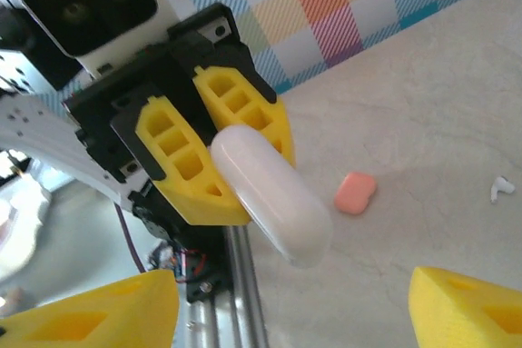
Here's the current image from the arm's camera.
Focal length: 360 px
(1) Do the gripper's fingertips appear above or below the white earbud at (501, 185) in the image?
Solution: below
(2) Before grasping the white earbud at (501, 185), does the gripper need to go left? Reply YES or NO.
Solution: NO
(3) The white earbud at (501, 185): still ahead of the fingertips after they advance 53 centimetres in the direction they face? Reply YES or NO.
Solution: NO
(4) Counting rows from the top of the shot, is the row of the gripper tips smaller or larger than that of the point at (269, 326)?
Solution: smaller
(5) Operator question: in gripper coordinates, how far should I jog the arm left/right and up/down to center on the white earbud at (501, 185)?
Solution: 24.5 centimetres right and 14.2 centimetres down
